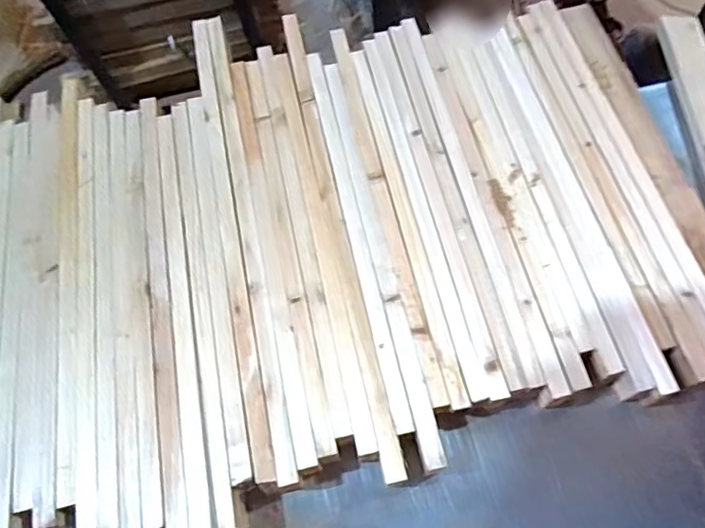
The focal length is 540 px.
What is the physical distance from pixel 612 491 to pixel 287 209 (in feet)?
1.427

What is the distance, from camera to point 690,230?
584 millimetres

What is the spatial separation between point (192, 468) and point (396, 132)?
418 millimetres

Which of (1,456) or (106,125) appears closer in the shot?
(1,456)

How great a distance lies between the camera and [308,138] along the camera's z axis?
2.122 ft

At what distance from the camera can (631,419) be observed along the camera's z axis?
52.3 cm

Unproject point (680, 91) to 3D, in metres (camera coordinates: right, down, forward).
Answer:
(0.432, -0.229, 0.689)

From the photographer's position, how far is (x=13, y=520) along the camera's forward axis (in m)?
0.483

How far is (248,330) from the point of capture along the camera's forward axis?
1.781ft

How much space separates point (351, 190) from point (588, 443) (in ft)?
1.187

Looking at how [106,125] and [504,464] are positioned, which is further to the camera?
[106,125]

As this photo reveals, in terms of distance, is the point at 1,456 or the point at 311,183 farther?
the point at 311,183

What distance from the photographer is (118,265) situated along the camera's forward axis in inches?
22.86

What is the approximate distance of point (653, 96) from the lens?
70.0 centimetres

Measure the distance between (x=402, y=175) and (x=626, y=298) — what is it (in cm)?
27.0

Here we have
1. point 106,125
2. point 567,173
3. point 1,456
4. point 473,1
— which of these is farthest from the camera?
point 473,1

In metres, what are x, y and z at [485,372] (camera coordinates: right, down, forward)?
(0.127, 0.103, 0.507)

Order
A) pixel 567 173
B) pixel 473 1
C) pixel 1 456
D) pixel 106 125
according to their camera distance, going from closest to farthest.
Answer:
pixel 1 456 → pixel 567 173 → pixel 106 125 → pixel 473 1

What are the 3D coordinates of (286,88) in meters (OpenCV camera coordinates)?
(-0.082, -0.221, 0.682)

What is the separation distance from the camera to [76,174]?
64.1 cm

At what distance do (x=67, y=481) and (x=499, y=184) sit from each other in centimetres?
51.3

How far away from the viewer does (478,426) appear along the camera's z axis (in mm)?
532

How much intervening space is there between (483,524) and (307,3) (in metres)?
1.028
